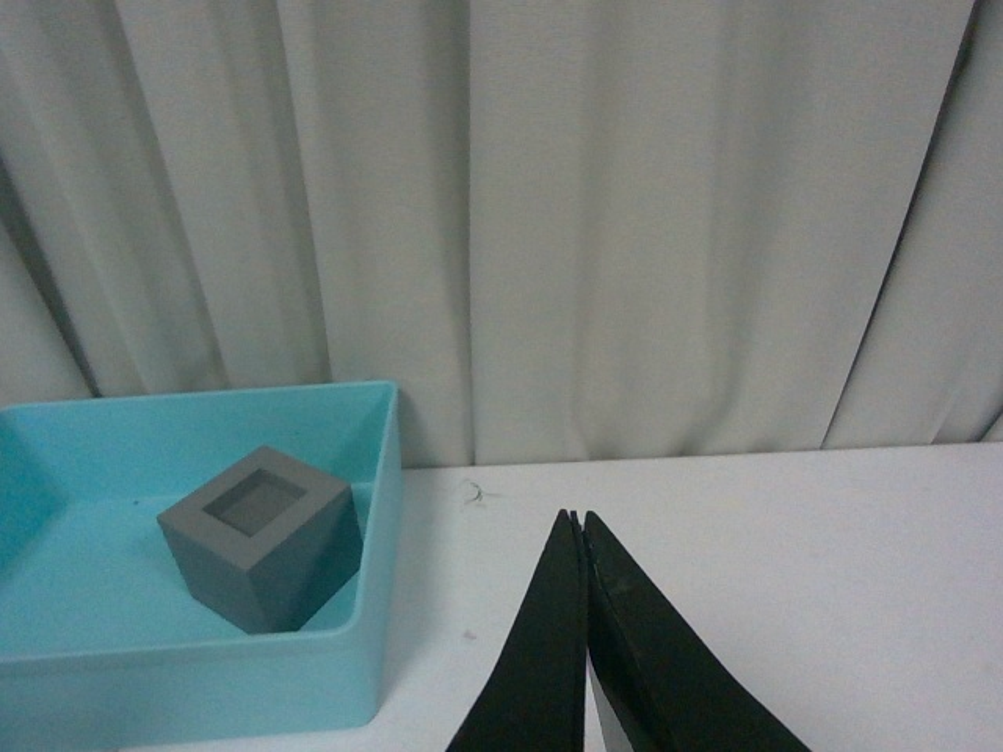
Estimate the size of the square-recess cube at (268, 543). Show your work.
Actual size ≈ 13.8 cm
Edges: (193, 596), (350, 487)
Size in pixels = √((350 - 193)² + (596 - 487)²) = 191 px
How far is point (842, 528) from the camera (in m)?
0.498
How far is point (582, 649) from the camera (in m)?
0.069
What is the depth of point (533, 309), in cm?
46.7
